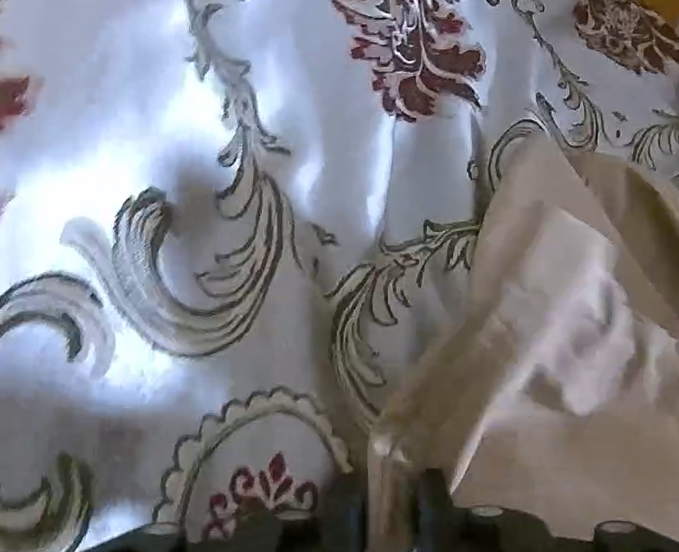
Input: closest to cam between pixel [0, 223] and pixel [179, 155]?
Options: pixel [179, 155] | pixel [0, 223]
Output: pixel [0, 223]
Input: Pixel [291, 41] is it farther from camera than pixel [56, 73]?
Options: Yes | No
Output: Yes
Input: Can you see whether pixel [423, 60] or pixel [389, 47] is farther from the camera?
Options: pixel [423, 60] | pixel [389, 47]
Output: pixel [423, 60]
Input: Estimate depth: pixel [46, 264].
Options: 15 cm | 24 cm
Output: 15 cm
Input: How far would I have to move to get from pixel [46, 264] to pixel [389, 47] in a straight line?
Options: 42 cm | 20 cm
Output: 20 cm
